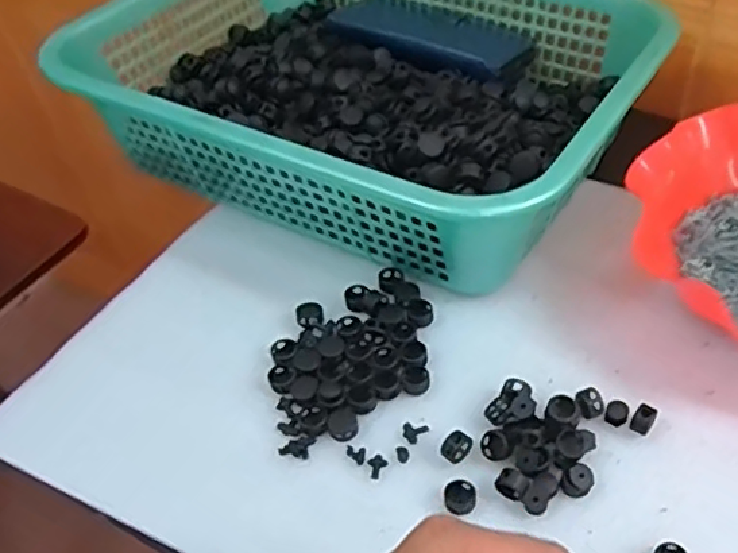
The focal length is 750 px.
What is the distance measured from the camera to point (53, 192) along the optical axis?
175.4cm

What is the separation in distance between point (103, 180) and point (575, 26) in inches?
50.66

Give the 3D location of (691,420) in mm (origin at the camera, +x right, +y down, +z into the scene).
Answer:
(188, 83, 410)

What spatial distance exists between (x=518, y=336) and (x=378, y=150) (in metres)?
0.153

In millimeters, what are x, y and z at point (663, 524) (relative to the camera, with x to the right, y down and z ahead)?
(155, 130, 367)

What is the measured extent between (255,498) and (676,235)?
0.317m

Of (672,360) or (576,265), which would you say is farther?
(576,265)

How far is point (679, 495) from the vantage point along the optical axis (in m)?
0.378

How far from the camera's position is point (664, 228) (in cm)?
49.0

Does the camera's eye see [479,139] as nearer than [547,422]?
No

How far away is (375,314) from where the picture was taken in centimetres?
47.9

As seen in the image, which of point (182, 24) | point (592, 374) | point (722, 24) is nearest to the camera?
point (592, 374)

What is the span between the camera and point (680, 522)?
1.203 ft

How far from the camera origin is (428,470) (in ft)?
1.333

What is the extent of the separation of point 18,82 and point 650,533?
1.540m

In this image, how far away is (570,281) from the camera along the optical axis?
50.0cm

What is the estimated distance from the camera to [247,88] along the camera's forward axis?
0.589m

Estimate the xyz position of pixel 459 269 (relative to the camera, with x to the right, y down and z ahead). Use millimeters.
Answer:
(59, -4, 475)

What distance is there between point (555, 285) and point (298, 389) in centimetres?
18.5

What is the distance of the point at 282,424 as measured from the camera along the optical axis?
44.0cm

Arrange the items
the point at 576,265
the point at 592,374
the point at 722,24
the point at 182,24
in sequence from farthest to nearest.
the point at 182,24, the point at 722,24, the point at 576,265, the point at 592,374

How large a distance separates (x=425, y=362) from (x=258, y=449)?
0.111 meters

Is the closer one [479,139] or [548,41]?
[479,139]
